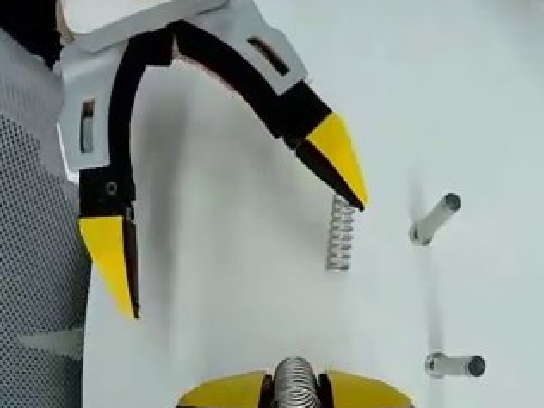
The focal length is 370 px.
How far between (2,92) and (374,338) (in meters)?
0.30

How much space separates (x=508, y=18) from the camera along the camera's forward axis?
33.8cm

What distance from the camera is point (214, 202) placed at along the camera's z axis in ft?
0.84

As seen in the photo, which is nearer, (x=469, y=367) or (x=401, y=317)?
(x=469, y=367)

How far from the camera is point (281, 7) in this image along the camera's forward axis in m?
0.34

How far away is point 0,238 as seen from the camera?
0.20 m

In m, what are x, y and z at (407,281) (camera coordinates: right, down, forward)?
(0.089, 0.050, 0.224)

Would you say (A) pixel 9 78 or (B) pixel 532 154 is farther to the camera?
(B) pixel 532 154

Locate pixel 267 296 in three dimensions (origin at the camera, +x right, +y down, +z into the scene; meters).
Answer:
(-0.003, 0.059, 0.226)

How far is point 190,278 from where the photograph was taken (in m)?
0.23

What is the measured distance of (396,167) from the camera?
0.850 feet

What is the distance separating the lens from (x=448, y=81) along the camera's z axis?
11.55 inches

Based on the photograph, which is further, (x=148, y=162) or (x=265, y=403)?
(x=148, y=162)

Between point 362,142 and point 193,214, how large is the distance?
0.447ft

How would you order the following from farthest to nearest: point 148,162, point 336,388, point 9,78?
point 148,162, point 9,78, point 336,388

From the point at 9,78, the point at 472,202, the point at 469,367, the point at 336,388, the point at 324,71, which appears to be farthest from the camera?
the point at 324,71

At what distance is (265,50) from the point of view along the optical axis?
0.17 meters

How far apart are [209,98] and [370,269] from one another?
18.8 centimetres

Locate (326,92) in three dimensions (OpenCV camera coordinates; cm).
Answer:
(4.5, -9.3, 29.2)

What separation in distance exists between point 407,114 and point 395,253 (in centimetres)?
12.0

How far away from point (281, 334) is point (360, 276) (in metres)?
0.06

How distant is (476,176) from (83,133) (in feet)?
0.87

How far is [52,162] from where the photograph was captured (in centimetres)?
24.4
